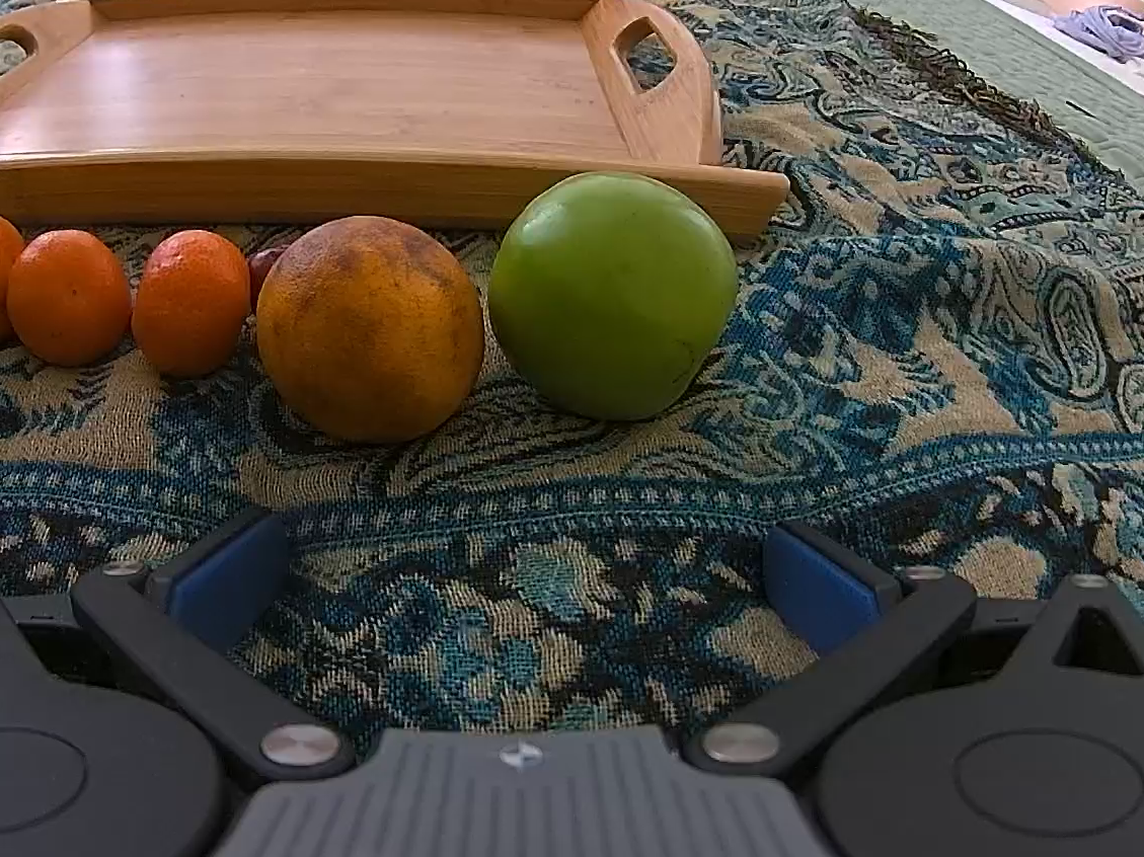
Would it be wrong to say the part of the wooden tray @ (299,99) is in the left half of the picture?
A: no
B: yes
A: no

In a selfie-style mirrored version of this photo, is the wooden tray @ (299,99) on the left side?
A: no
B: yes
A: no

